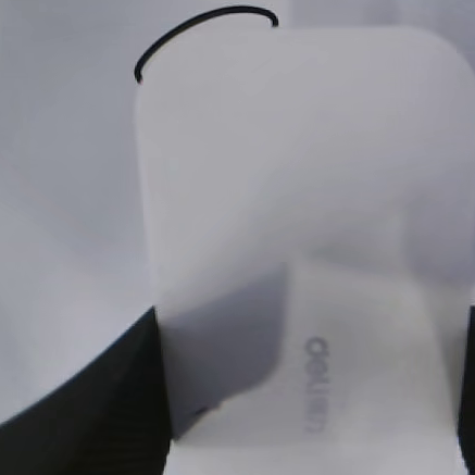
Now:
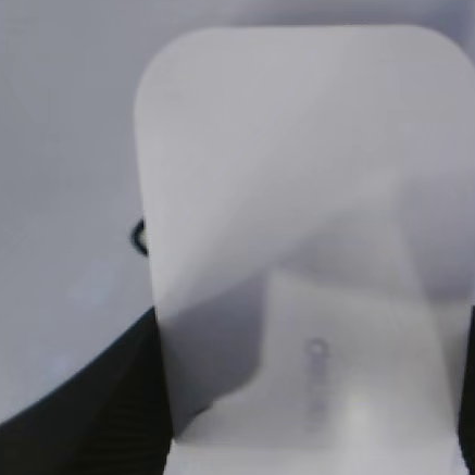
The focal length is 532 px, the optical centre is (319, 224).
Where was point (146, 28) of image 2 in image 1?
out of view
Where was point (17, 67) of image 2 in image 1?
out of view
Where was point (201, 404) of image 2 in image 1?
moved
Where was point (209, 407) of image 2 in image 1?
moved
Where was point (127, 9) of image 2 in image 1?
out of view
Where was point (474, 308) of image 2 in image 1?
on the gripper
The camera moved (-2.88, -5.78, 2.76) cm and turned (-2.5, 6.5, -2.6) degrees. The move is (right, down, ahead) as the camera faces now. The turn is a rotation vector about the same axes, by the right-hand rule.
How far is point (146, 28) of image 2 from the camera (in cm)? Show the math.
Same point in image 1: out of view, so can't triangulate
Depth by eye ≈ 12.2 cm
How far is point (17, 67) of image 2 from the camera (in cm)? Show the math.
Same point in image 1: out of view, so can't triangulate
Depth by eye ≈ 12.4 cm
